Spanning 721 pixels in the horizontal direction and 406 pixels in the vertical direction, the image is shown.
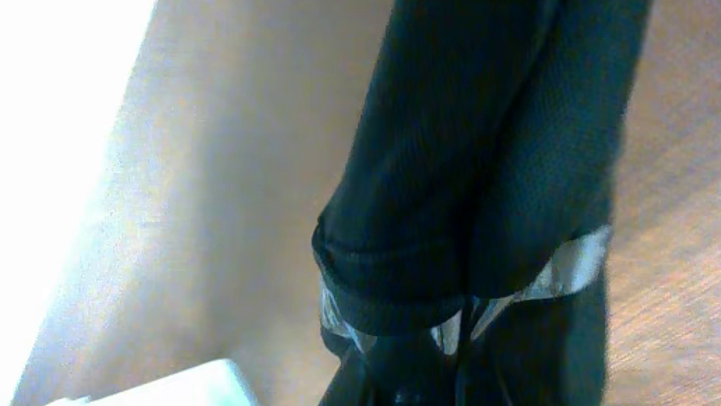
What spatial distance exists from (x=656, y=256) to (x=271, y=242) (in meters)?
0.257

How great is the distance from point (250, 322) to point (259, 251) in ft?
0.217

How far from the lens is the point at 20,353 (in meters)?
0.790

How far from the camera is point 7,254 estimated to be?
593 millimetres

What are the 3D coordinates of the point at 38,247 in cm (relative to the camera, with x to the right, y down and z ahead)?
(-42.1, 5.8, 61.8)

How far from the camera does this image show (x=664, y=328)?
0.197 meters

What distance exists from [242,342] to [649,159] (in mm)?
337

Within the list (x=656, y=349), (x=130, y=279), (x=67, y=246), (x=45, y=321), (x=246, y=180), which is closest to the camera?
(x=656, y=349)

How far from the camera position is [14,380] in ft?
2.715

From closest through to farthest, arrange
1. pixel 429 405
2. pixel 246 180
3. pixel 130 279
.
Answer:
1. pixel 429 405
2. pixel 246 180
3. pixel 130 279

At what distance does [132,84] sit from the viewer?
0.453 m

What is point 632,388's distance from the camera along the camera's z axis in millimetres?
208

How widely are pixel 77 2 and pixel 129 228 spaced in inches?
8.69

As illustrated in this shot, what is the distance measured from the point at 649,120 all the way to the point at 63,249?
2.210ft

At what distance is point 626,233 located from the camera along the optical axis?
20.1cm

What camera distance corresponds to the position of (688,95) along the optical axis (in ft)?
0.588

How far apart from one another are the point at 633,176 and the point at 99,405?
0.386m

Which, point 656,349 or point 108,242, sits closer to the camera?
point 656,349

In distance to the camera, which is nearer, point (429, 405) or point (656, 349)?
point (429, 405)

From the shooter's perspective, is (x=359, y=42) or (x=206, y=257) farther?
(x=206, y=257)

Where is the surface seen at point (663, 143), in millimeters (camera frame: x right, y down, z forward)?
(131, -26, 187)

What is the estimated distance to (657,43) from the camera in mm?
183

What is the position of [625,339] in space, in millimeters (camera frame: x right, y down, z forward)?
(126, 65, 208)
